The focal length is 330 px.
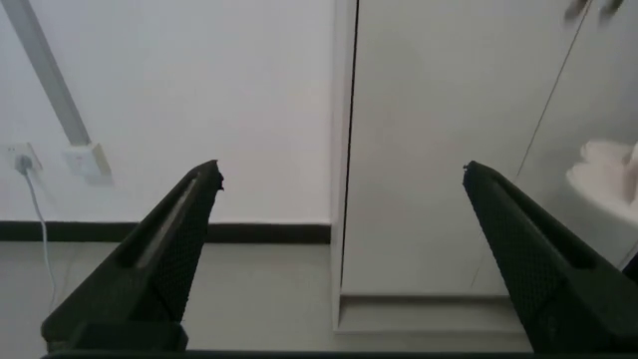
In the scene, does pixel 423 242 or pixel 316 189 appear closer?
pixel 423 242

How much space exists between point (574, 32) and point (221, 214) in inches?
23.78

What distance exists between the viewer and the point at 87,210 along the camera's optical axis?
25.82 inches

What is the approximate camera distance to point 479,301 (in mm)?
601

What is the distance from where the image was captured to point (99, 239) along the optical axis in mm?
685

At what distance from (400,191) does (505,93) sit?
0.148 meters

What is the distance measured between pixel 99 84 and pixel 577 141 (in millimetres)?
675

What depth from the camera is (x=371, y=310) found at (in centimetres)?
58.2

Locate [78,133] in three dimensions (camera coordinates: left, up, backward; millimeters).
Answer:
(420, 89, -556)

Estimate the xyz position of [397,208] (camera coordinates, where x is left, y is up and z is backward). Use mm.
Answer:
(-97, -30, -395)

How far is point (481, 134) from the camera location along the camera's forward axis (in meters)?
0.338

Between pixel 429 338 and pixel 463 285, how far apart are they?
13.7 cm

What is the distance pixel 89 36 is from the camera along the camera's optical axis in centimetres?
48.6

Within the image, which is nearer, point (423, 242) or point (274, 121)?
point (423, 242)

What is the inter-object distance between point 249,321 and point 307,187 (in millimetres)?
265

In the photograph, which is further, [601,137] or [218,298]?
[218,298]

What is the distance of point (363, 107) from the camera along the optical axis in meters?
0.319

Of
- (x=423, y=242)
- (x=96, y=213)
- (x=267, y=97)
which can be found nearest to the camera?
(x=423, y=242)

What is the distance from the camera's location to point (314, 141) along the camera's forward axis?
57.6cm

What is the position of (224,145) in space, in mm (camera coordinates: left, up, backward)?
(168, 70, -580)

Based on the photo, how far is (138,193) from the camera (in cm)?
63.5

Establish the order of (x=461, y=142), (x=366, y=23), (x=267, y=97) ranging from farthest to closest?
(x=267, y=97) → (x=461, y=142) → (x=366, y=23)

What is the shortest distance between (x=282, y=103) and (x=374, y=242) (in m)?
0.275
